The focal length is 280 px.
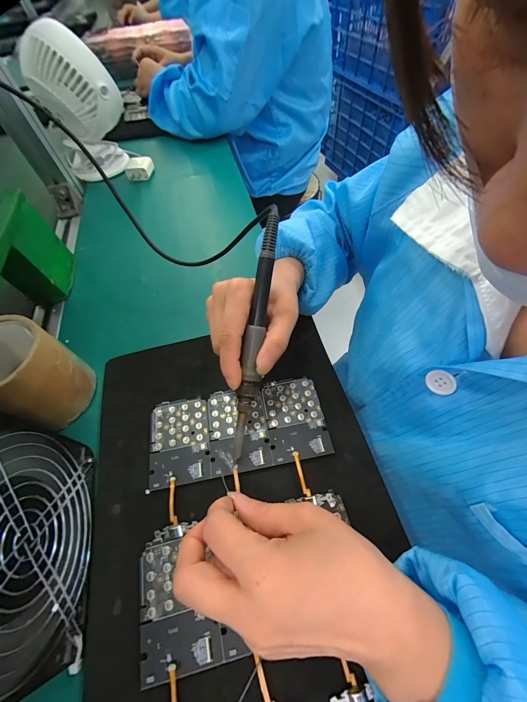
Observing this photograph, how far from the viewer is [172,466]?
25.2 cm

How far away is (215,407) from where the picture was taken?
0.919 feet

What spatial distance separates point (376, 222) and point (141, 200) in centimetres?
44.8

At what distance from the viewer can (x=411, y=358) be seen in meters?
0.227

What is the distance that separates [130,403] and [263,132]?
694 mm

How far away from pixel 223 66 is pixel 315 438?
629 mm

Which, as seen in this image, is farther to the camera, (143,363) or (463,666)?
(143,363)

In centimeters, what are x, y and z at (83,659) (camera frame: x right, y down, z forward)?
(-12.6, 21.6, 19.4)

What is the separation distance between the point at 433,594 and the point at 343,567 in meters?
0.066

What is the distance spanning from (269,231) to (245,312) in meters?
0.064

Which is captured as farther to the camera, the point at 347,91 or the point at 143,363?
the point at 347,91

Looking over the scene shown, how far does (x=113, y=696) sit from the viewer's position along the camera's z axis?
0.185 metres

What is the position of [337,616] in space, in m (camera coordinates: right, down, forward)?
(0.036, 0.129, 0.135)

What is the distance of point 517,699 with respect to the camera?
108mm

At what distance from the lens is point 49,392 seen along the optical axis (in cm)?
25.3

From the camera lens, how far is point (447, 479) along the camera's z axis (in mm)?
196

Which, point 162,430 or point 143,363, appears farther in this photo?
point 143,363

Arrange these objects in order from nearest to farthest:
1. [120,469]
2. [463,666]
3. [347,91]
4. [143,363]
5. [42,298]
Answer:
[463,666], [120,469], [143,363], [42,298], [347,91]

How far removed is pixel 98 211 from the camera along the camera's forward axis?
477mm

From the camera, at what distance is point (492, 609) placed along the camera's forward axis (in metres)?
0.133

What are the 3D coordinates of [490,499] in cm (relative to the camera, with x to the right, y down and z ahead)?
(13.9, 9.1, 17.1)

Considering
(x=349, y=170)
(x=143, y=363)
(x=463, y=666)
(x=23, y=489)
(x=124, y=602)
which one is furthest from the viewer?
(x=349, y=170)

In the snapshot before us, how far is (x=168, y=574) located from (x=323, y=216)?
0.390 meters
